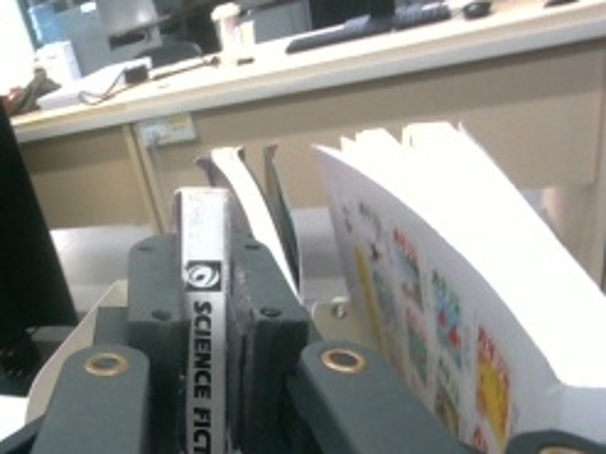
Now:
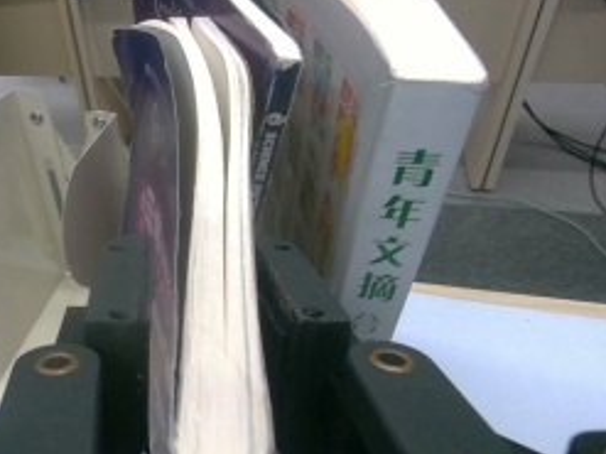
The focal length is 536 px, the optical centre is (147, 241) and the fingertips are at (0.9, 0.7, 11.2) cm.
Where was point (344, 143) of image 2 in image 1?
[494, 391]
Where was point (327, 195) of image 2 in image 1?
[478, 431]
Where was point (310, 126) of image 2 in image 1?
[438, 343]
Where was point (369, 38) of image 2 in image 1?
[518, 325]
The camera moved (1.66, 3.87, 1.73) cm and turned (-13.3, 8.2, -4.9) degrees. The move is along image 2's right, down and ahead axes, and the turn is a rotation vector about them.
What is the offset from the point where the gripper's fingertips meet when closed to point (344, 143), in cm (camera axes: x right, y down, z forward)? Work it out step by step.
Match in image 1: (494, 391)
Lens distortion: small
Without the rotation = (494, 391) rotated by (13.3, -8.2, 4.9) degrees = (376, 279)
Parallax in y = 279 - 143 = 136 px
Pixels from centre = 279 - 241 = 38 px
Depth = (focal length × move down - pixels from centre × move ahead) / parallax = (536 × 3.87 - 38 × 1.73) / 136 = (2074.32 - 65.74) / 136 = 2008.58 / 136 = 14.8 cm
Right of the camera = (x - centre x) × depth / focal length = (344 - 147) × 14.8 / 536 = 5.4 cm
Down from the camera = (y - centre y) × depth / focal length = (143 - 241) × 14.8 / 536 = -2.7 cm
Offset = (right, down, depth) - fingertips = (5.4, -2.7, 14.8) - (0.9, 0.7, 11.2) = (4.5, -3.4, 3.6) cm
Between the fingers? no
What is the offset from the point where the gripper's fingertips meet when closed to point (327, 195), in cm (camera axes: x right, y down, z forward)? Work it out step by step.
Match in image 1: (478, 431)
Lens distortion: small
Without the rotation = (478, 431) rotated by (13.3, -8.2, 4.9) degrees = (356, 312)
Parallax in y = 312 - 195 = 117 px
Pixels from centre = 312 - 241 = 71 px
Depth = (focal length × move down - pixels from centre × move ahead) / parallax = (536 × 3.87 - 71 × 1.73) / 117 = (2074.32 - 122.83) / 117 = 1951.49 / 117 = 16.7 cm
Right of the camera = (x - centre x) × depth / focal length = (327 - 147) × 16.7 / 536 = 5.6 cm
Down from the camera = (y - centre y) × depth / focal length = (195 - 241) × 16.7 / 536 = -1.4 cm
Offset = (right, down, depth) - fingertips = (5.6, -1.4, 16.7) - (0.9, 0.7, 11.2) = (4.7, -2.1, 5.5) cm
Between the fingers? no
